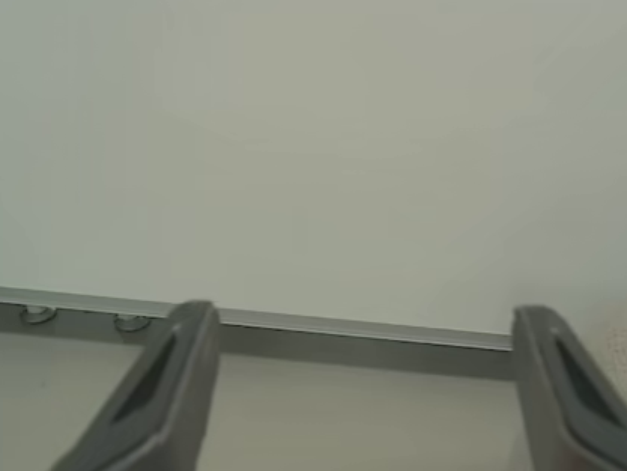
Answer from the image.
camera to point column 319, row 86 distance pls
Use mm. 593 millimetres
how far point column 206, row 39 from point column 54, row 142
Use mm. 172 millimetres
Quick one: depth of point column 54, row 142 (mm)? 650 millimetres
